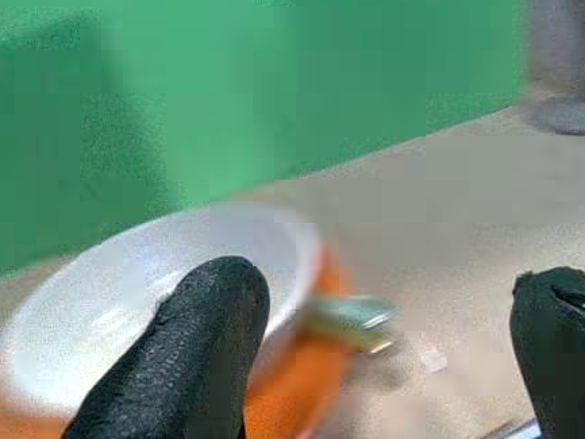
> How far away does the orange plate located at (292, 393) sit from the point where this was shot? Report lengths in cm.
Measured from the camera, the orange plate located at (292, 393) is 28.4 centimetres away.
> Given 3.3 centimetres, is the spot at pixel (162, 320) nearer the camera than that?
No.
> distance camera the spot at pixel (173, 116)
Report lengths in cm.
The scene depth at the spot at pixel (173, 116) is 48.3 centimetres.
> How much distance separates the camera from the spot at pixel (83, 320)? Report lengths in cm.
In this image, the depth of the spot at pixel (83, 320) is roughly 31.6 centimetres.
